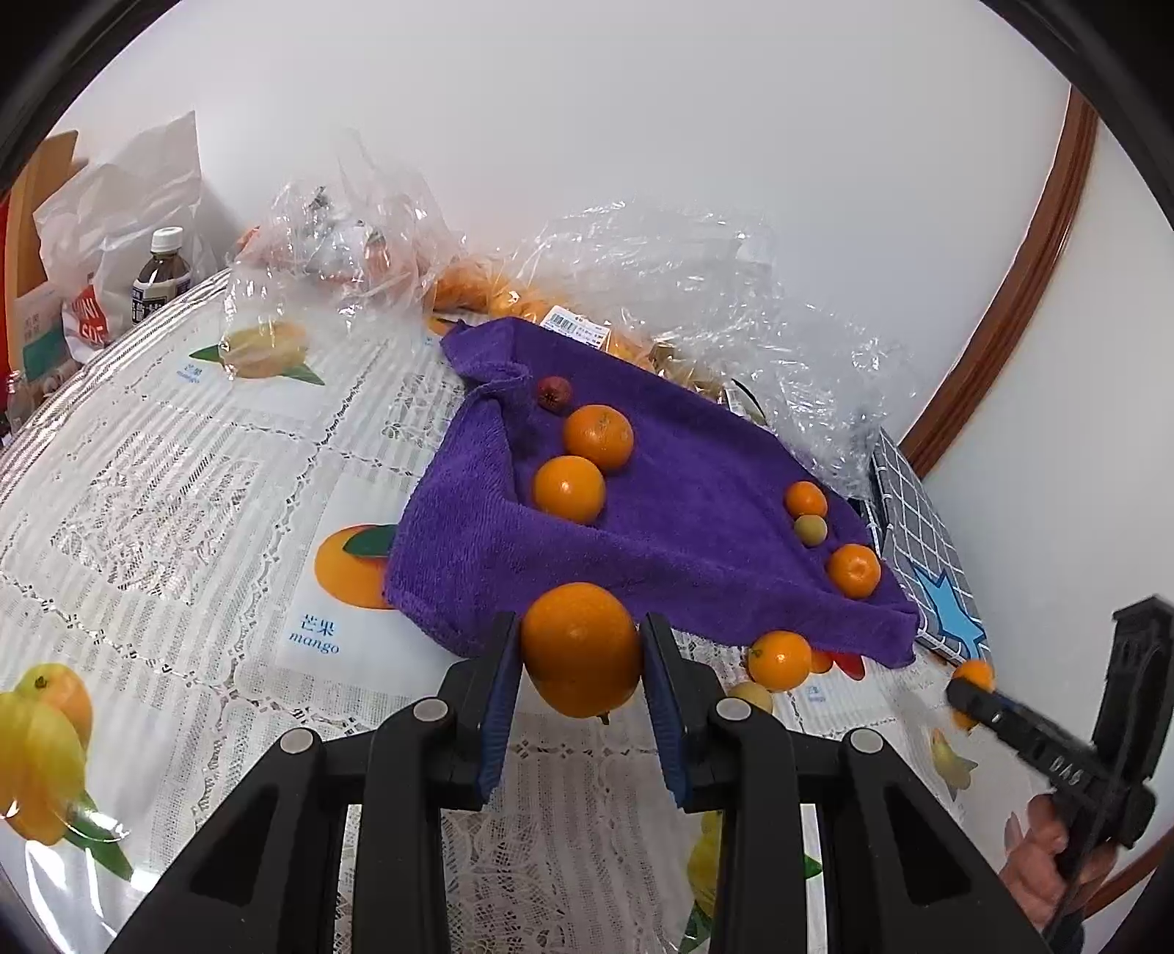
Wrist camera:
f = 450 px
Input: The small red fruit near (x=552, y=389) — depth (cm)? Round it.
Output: 28 cm or so.
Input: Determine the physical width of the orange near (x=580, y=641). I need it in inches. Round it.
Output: 1 in, roughly.
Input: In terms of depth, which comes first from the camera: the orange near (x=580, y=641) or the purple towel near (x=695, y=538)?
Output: The orange, it seems.
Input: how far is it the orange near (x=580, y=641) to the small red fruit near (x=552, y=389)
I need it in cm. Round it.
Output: The distance is about 21 cm.
